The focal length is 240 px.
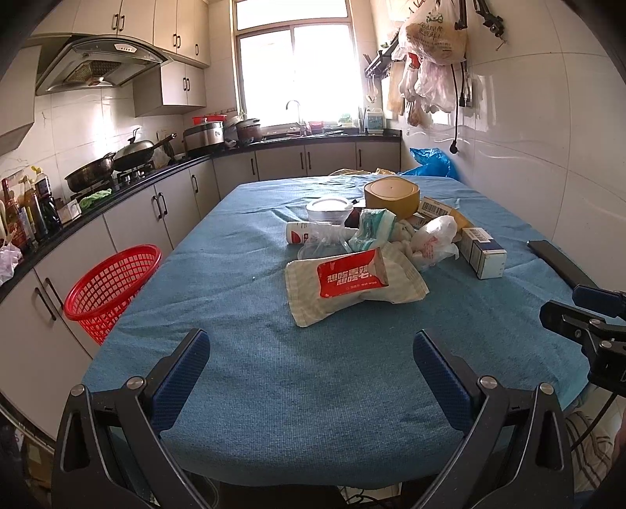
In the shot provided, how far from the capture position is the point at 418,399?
0.13m

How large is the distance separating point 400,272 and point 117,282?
493 millimetres

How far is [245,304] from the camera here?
0.23 metres

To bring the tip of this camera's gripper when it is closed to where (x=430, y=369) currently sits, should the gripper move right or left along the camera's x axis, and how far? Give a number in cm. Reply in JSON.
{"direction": "right", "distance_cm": 5.1}

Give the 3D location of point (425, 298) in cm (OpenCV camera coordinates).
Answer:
(11.2, 3.8, 21.6)

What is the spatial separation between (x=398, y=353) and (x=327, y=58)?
2.46m

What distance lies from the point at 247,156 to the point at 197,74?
1115mm

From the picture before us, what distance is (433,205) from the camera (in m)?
0.26

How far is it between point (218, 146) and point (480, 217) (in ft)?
6.09

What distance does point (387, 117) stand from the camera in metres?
1.69

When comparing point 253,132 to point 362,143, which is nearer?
point 362,143

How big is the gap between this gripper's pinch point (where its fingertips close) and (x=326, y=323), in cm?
7.4

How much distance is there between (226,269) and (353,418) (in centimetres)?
22.7

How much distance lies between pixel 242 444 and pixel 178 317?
0.495 feet

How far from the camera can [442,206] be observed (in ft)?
0.82

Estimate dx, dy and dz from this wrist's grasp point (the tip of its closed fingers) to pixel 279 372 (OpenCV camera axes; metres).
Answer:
(-0.023, 0.048, 0.031)

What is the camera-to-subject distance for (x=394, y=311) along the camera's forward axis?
206 mm

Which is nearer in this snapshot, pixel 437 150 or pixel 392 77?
pixel 437 150

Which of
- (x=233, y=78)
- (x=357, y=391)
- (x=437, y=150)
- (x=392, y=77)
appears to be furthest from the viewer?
(x=233, y=78)

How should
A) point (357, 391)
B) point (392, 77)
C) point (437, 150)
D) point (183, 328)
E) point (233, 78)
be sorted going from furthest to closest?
point (233, 78), point (392, 77), point (437, 150), point (183, 328), point (357, 391)

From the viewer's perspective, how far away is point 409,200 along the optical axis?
0.27 meters

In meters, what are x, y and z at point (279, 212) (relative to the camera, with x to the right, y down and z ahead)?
(-0.061, -0.090, 0.448)

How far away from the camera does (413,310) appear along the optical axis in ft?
0.67

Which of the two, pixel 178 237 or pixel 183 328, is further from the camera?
pixel 178 237

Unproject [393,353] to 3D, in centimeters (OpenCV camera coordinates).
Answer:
(6.2, 7.1, 16.7)

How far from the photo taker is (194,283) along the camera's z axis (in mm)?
267

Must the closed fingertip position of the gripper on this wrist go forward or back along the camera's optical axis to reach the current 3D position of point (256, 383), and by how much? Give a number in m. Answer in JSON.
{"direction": "forward", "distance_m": 0.023}
